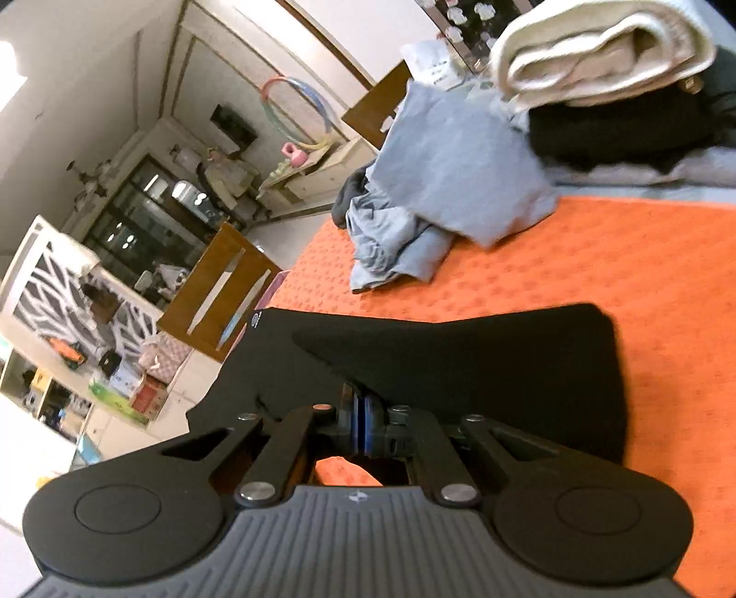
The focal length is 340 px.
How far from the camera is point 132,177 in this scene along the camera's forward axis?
13.822 feet

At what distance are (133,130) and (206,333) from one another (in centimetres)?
491.5

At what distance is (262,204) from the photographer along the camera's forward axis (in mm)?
4802

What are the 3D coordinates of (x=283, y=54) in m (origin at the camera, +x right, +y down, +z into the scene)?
(-0.633, -2.159, 2.268)

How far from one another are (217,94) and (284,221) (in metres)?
1.84

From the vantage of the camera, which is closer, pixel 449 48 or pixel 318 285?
pixel 318 285

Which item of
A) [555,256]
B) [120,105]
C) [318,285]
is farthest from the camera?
[120,105]

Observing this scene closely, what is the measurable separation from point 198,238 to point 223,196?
2.449ft

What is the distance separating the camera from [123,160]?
13.273 ft

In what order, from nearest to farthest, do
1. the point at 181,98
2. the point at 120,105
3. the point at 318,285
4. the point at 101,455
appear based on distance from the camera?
the point at 318,285 < the point at 101,455 < the point at 120,105 < the point at 181,98

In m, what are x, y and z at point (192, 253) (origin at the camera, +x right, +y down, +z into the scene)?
(-2.449, -0.829, 4.603)

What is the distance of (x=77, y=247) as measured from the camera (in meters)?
1.84

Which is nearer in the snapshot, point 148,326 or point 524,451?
point 524,451

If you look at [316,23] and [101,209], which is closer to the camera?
[316,23]

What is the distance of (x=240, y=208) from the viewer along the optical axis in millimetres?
4790

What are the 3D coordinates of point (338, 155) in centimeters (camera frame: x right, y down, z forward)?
(-18.4, -139.8, 290.8)

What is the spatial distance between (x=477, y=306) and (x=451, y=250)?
102mm

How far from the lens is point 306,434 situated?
0.260 feet

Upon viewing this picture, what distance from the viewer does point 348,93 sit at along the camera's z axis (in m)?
2.58

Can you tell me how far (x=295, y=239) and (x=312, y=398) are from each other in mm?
3205

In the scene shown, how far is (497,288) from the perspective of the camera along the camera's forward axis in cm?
32.8

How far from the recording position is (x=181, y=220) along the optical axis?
464.6cm

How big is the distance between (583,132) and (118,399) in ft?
9.05
